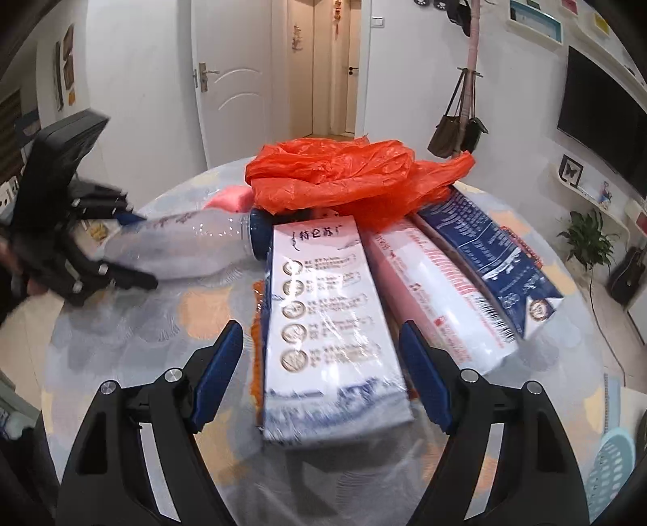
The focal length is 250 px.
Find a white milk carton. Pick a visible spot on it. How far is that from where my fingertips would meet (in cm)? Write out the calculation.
Where the fingertips would meet: pixel (326, 330), depth: about 12.9 cm
White milk carton: pixel (333, 375), depth: about 7.9 cm
Ahead = object depth - fingertip depth = 7.9 - 12.9 = -5.0 cm
Right of the fingertips: about 0.2 cm
Down from the fingertips: about 0.2 cm
Straight-line distance = sqrt(ahead^2 + right^2 + down^2) = sqrt((-5.0)^2 + 0.2^2 + 0.2^2) = 5.0 cm
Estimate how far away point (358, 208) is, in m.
0.16
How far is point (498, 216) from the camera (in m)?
0.24
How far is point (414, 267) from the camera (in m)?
0.12
